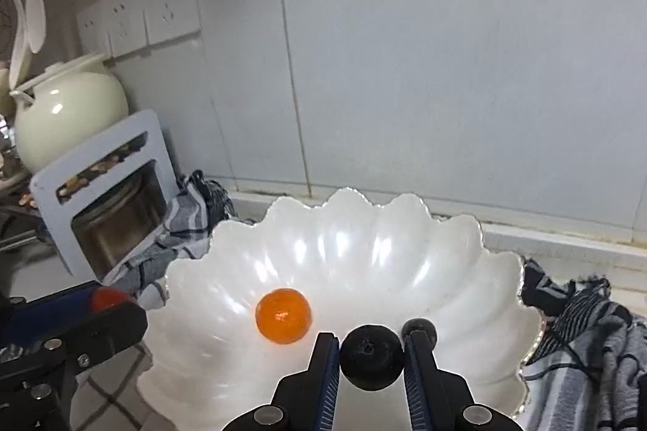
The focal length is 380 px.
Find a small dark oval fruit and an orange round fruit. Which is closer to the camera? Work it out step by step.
Small dark oval fruit: pixel (370, 357), depth ~ 11.1 cm
Orange round fruit: pixel (284, 310), depth ~ 28.4 cm
Depths: 11.1 < 28.4
Answer: small dark oval fruit
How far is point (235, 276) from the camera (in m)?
0.32
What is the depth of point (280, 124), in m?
0.37
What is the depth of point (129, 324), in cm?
12.8
